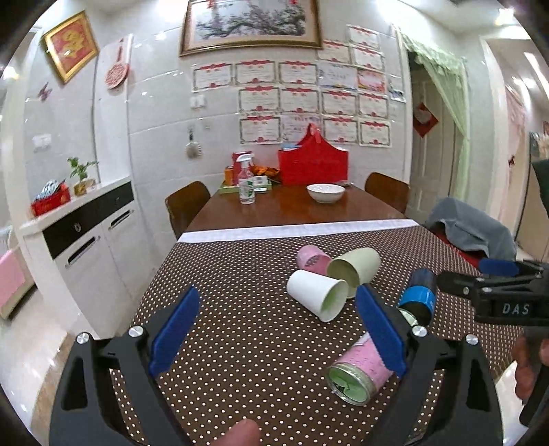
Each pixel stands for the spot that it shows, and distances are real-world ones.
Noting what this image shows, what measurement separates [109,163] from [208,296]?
153.7 centimetres

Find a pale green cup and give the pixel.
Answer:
(353, 269)

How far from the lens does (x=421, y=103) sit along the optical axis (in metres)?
1.65

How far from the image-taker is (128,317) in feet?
3.52

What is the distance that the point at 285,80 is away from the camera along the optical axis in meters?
1.13

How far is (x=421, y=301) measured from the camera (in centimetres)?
25.3

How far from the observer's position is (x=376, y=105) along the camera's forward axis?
121.7cm

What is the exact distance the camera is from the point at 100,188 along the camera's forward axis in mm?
910

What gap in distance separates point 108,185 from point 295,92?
134.5 centimetres

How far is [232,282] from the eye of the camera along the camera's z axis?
428 mm

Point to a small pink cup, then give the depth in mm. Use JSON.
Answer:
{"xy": [311, 259], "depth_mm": 395}

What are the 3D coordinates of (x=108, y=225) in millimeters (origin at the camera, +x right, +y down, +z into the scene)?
(-1034, -26, 1001)

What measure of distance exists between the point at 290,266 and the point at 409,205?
2.48 m

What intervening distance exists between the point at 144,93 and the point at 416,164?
9.154 ft

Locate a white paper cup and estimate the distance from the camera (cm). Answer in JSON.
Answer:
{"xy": [317, 293], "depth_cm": 30.6}

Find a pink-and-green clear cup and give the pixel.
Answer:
[357, 369]

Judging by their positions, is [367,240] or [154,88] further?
[154,88]

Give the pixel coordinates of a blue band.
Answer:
(417,297)

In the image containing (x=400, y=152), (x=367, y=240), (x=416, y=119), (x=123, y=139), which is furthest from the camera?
(x=416, y=119)

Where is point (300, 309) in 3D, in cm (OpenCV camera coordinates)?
(4.3, 14.1, 35.1)

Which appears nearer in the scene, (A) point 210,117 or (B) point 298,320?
(B) point 298,320

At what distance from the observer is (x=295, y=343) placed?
0.944ft
